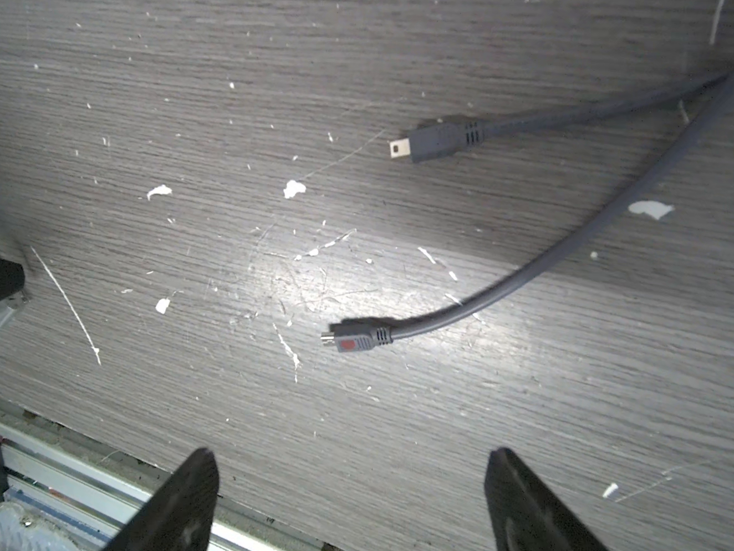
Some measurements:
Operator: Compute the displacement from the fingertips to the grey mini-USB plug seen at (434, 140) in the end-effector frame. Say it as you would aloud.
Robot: Right three centimetres / up six centimetres / forward eight centimetres
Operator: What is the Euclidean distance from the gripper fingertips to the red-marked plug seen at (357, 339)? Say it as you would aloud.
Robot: Eight centimetres
